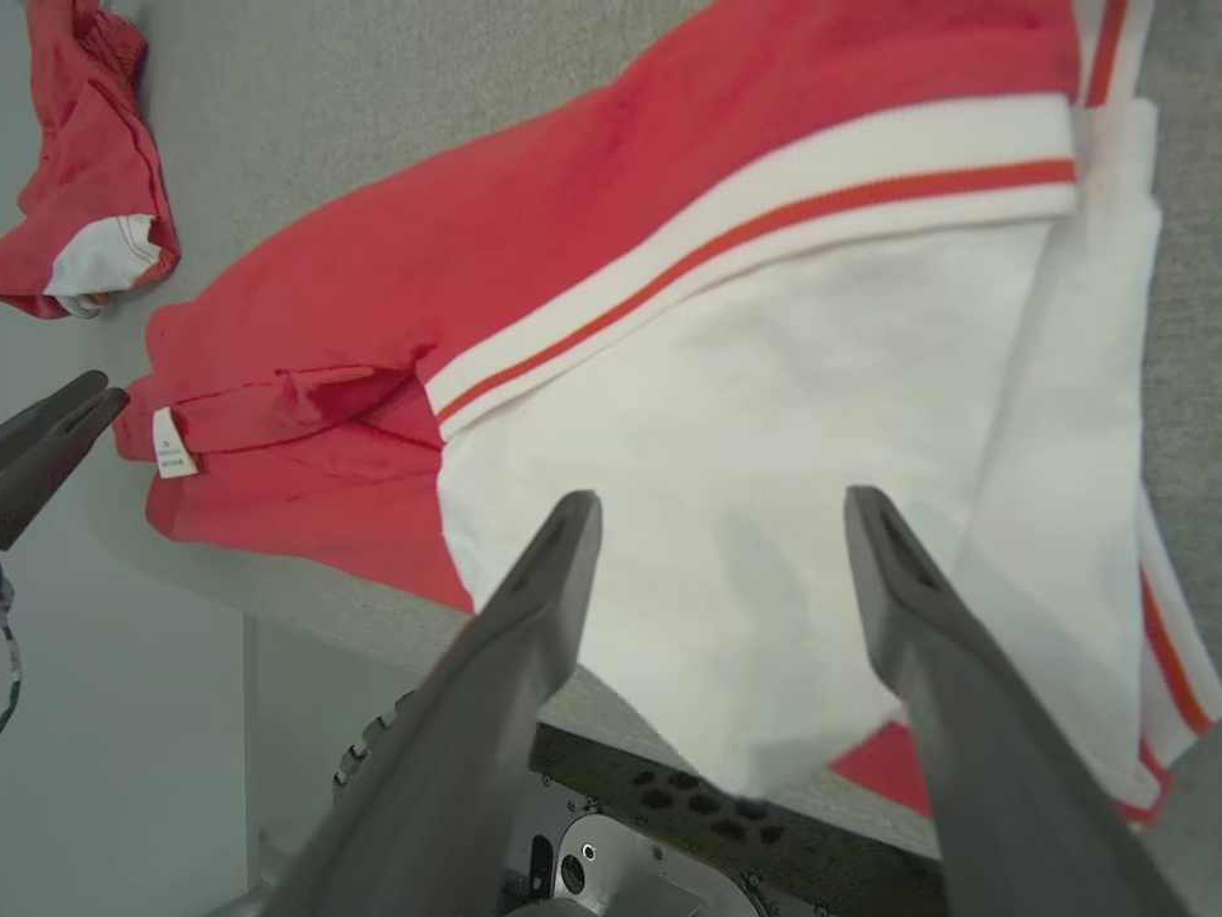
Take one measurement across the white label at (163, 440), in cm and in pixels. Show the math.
True span ≈ 3.1 cm
Opposite edges: (152, 415), (179, 475)
Span in pixels = √((179 − 152)² + (475 − 415)²) = 66 px
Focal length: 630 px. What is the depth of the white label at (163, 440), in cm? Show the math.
Depth = focal length × true span ÷ span in pixels = 630 × 3.1 ÷ 66 = 29.6 cm
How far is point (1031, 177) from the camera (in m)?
0.093
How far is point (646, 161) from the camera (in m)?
0.134
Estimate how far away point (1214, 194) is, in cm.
10.5
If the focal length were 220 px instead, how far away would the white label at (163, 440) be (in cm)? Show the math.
Depth = focal length × true span ÷ span in pixels = 220 × 3.1 ÷ 66 = 10.3 cm
